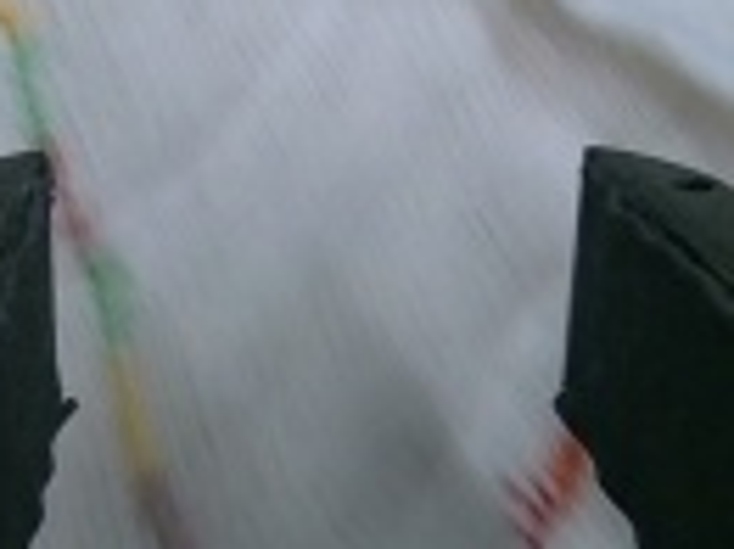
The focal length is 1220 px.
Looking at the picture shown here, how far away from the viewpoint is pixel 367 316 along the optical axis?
0.382ft

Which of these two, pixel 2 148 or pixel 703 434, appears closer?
pixel 703 434

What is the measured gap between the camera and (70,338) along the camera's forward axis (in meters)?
0.110

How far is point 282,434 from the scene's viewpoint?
0.353 feet

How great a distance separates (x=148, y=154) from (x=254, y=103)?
0.044ft

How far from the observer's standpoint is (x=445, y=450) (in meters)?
0.110

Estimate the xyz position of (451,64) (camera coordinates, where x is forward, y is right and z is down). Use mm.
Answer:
(138, 9, -24)

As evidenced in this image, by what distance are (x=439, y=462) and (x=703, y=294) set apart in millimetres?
35

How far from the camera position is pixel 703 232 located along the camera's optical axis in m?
0.088

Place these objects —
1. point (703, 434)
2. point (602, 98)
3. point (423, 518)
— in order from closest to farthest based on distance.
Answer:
point (703, 434)
point (423, 518)
point (602, 98)

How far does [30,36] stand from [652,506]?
0.267 ft

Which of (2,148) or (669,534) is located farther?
(2,148)

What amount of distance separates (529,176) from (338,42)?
0.026 metres

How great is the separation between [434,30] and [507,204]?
26mm

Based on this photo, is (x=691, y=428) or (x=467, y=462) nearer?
(x=691, y=428)

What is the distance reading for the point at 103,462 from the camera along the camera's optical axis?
4.07 inches

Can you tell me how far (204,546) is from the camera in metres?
0.101

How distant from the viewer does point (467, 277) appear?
4.77 inches

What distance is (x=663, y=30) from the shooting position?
0.144 metres

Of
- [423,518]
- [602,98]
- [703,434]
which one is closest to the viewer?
[703,434]

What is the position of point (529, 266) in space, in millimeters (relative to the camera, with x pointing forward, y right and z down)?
(124, 16, -1)

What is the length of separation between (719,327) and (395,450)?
37mm

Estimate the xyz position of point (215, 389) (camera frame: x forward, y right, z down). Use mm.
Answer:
(109, -14, 10)
